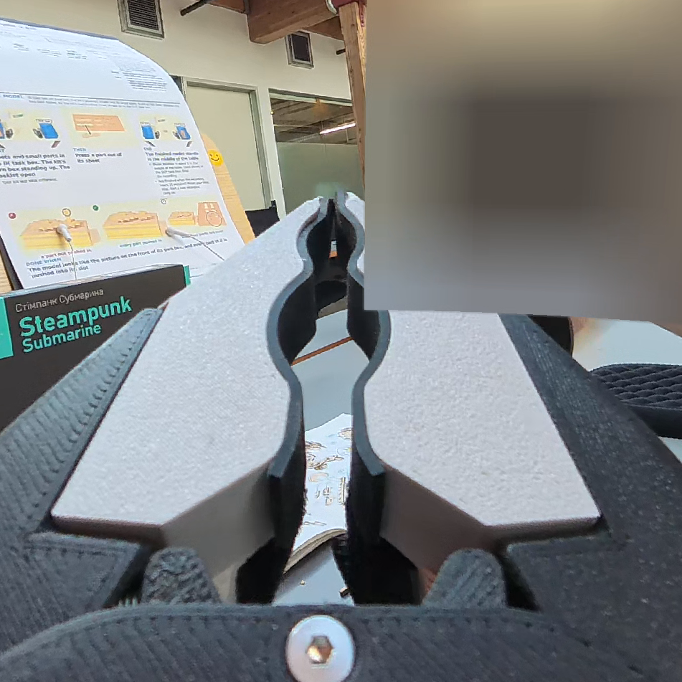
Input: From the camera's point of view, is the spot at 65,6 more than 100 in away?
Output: yes
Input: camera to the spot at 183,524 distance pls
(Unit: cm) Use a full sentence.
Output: In camera coordinates, the spot at 183,524 has a depth of 6.9 cm.
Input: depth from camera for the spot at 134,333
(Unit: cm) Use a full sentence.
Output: The camera sees the spot at 134,333 at a depth of 9.2 cm.
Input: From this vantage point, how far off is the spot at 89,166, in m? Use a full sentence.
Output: In camera coordinates, the spot at 89,166 has a depth of 0.621 m.
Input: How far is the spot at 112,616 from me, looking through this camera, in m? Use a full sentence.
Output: The depth of the spot at 112,616 is 0.058 m.
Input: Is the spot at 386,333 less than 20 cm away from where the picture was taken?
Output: yes
